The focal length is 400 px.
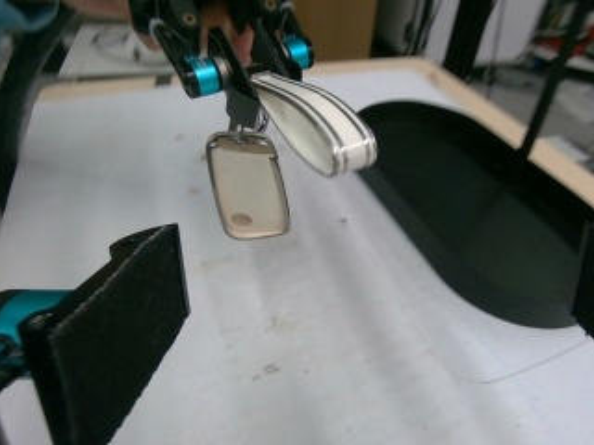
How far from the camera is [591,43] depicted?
2.395 metres

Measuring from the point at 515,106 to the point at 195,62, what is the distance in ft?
7.852

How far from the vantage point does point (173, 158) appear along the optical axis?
412 mm

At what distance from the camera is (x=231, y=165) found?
0.220 m

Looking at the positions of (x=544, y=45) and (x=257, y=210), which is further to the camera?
(x=544, y=45)

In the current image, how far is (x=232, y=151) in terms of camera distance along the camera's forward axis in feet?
0.714

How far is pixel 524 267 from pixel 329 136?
0.251m

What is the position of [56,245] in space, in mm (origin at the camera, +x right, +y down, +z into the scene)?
(-180, 17, 320)

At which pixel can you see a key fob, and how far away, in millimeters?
(247,186), 224 millimeters

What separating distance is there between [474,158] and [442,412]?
0.950 feet

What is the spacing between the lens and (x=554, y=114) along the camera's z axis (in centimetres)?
205.7

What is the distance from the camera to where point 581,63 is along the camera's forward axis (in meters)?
2.336

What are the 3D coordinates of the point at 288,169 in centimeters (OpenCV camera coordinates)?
(-0.7, -5.2, 40.1)

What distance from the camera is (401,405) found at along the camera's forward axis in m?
0.226

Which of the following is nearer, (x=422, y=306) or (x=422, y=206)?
(x=422, y=306)

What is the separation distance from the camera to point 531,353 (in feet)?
0.823

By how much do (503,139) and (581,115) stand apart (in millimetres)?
2189

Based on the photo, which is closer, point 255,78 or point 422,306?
point 255,78
